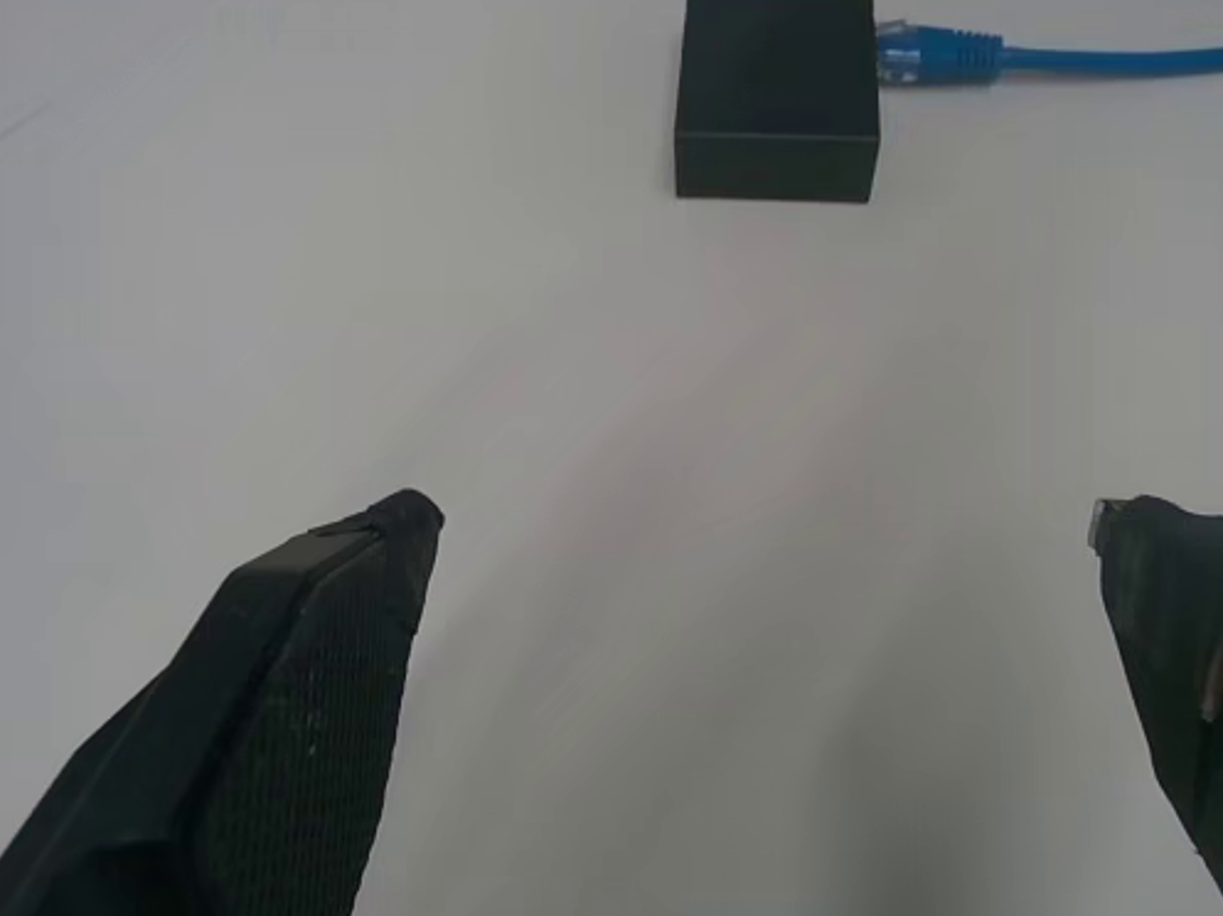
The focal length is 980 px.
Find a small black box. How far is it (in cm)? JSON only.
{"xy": [776, 99], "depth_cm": 22.5}
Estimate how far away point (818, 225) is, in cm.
23.0
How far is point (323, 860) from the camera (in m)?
0.071
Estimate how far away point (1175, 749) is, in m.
0.083
